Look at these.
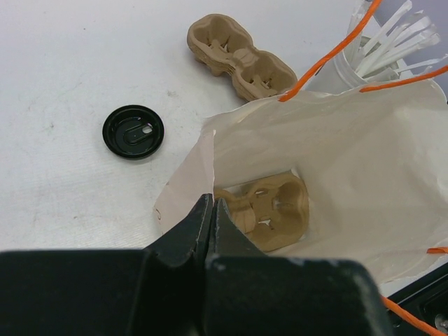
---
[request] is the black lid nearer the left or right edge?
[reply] Left
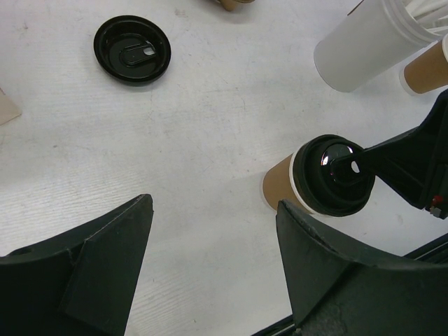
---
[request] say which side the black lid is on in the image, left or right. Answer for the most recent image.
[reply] Left
